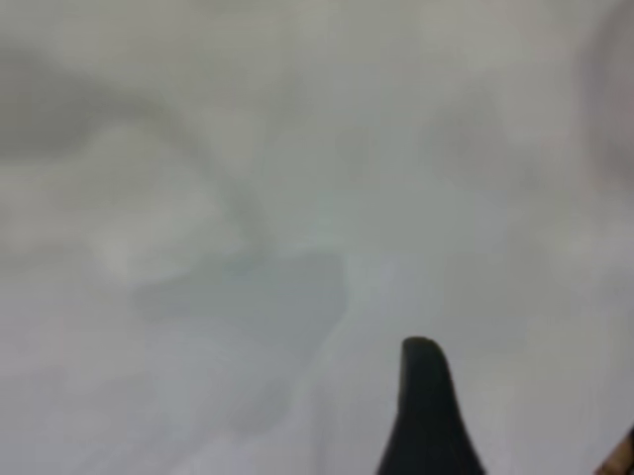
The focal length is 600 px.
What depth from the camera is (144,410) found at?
6.54 inches

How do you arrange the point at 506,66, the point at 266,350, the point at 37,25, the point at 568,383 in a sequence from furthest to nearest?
the point at 568,383
the point at 506,66
the point at 266,350
the point at 37,25

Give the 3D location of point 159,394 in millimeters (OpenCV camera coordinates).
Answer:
(-45, 41, 168)

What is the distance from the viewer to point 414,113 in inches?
8.32

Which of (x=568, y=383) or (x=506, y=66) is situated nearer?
(x=506, y=66)

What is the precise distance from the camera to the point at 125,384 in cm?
16.1

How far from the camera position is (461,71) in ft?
0.733

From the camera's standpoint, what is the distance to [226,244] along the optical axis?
173 millimetres

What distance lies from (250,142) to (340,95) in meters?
0.035

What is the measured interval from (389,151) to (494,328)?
0.100 metres

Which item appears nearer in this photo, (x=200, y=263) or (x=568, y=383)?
(x=200, y=263)

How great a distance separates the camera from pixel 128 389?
16.2 centimetres

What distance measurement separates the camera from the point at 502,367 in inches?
10.56

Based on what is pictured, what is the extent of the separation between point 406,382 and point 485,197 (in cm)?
15.1

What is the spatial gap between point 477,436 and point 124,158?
7.63 inches

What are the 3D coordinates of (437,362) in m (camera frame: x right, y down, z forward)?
(0.021, 0.022, 0.112)

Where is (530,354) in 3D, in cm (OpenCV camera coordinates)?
(9.5, 5.1, 28.0)

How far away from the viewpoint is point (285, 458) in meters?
0.201

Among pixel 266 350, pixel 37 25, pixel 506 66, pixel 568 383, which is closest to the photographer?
pixel 37 25

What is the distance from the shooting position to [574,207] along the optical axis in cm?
28.2

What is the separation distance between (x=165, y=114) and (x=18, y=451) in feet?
0.298

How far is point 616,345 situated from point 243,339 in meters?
0.234
